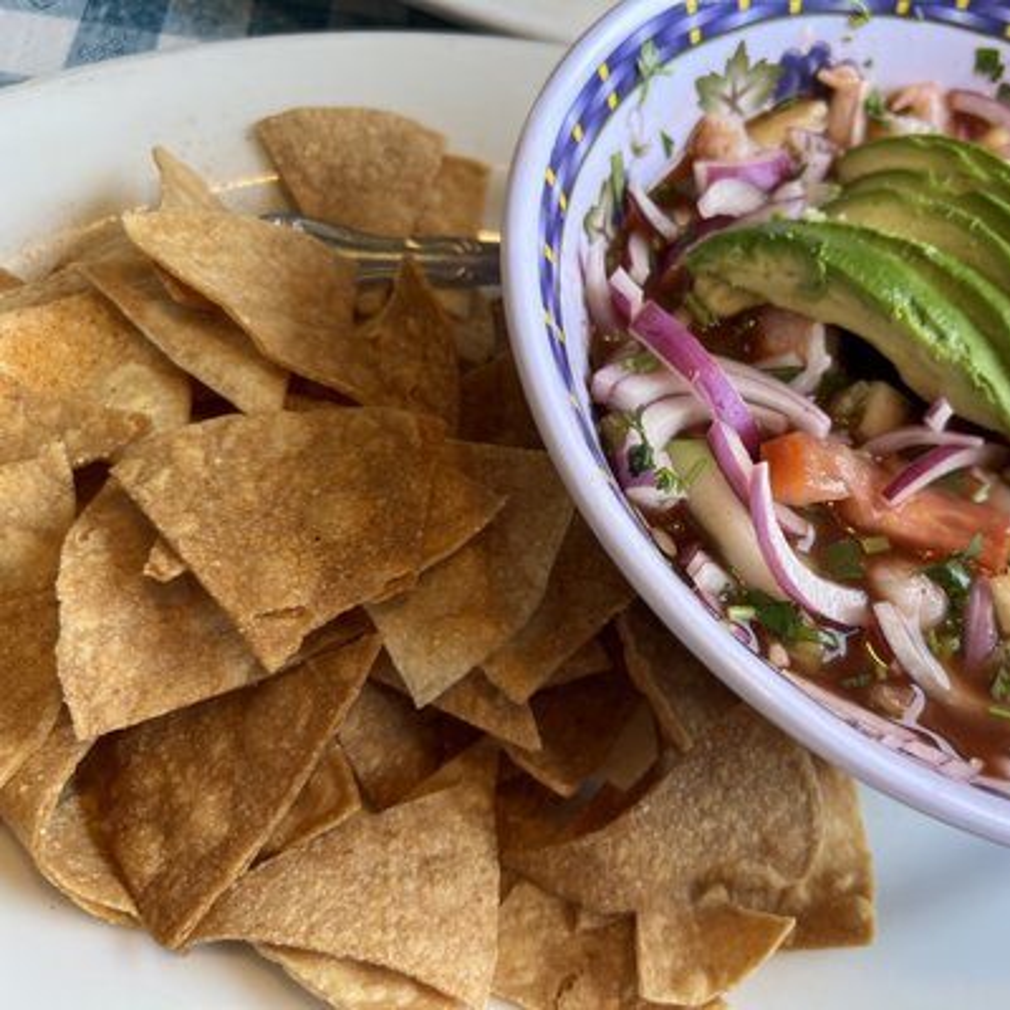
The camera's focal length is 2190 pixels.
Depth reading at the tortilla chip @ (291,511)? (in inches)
15
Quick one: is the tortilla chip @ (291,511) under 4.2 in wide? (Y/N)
Y
